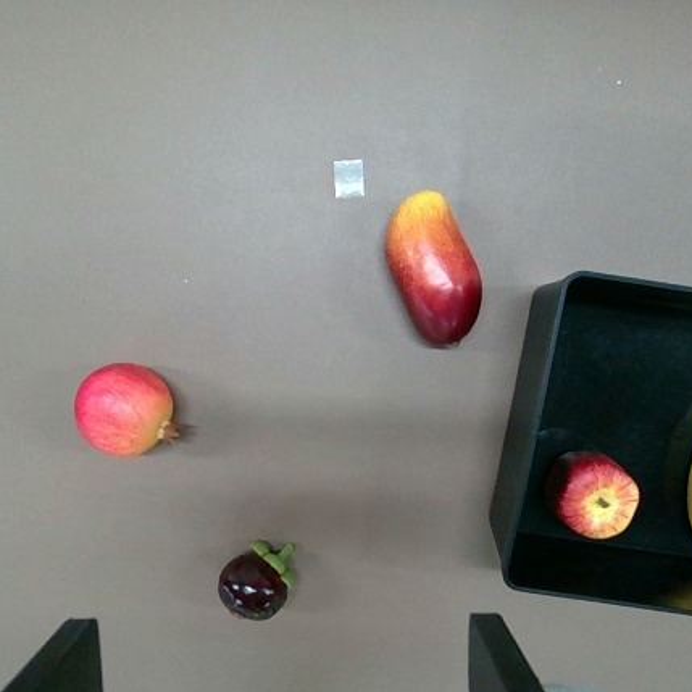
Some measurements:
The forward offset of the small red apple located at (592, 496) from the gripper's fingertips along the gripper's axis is 33 centimetres.
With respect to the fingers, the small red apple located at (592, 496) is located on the right.
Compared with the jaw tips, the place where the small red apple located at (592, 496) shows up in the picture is higher.
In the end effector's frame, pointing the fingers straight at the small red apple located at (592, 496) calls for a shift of 22 centimetres to the right and 5 centimetres down.
